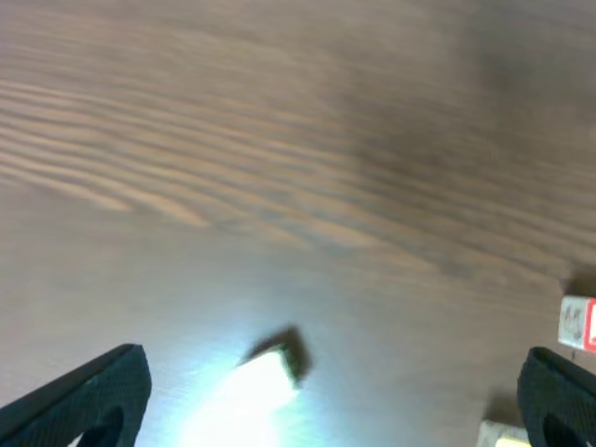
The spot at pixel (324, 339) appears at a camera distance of 10.6 inches.
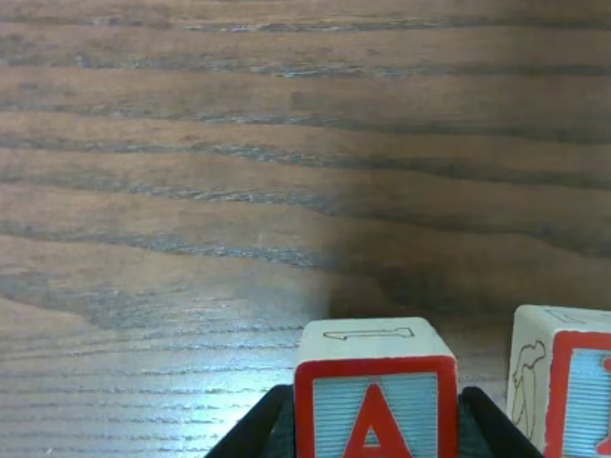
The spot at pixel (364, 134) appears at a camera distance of 5.0 inches.
